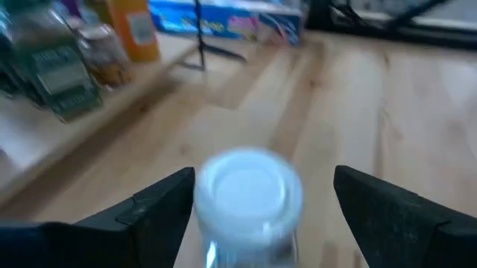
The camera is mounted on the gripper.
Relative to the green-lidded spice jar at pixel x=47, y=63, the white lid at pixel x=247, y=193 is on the right in the image.
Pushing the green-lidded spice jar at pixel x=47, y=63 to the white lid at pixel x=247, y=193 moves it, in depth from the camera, closer
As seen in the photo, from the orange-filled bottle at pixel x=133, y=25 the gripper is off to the right.
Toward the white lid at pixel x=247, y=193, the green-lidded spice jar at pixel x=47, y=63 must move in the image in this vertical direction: down.
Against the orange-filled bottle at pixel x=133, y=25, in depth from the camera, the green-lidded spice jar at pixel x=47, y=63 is closer.
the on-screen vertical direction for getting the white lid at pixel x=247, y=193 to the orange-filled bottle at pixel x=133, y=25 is up
